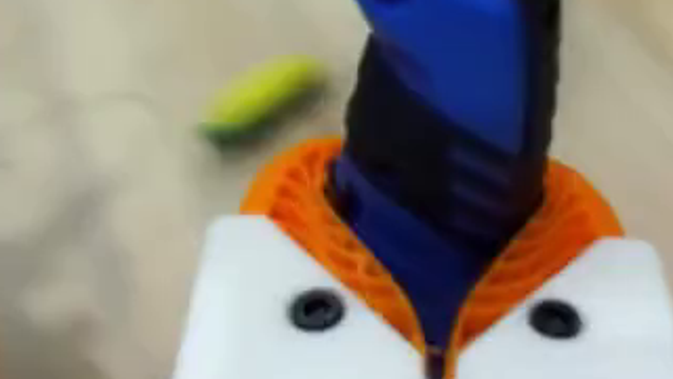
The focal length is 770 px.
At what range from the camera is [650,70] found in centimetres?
49.8

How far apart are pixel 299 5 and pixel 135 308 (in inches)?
9.63

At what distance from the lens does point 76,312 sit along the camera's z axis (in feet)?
1.627

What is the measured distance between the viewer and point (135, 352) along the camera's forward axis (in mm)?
478

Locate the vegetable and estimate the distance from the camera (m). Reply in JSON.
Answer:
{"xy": [261, 95], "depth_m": 0.507}

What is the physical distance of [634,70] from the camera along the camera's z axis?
500 millimetres

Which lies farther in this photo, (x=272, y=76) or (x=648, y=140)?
(x=272, y=76)

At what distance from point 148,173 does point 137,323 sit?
101 millimetres

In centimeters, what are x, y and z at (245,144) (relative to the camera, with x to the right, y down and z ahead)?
(-6.1, -3.1, 52.9)

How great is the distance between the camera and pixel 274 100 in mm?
512

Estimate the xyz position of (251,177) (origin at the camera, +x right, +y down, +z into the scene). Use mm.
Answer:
(-55, -8, 516)

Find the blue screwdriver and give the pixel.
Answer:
(451,93)

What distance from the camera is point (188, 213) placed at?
0.513 m

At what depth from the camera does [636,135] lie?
1.573 ft

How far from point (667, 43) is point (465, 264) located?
0.409 m

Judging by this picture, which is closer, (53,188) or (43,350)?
(43,350)

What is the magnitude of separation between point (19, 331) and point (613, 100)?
0.398m

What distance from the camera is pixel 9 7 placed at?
627 mm
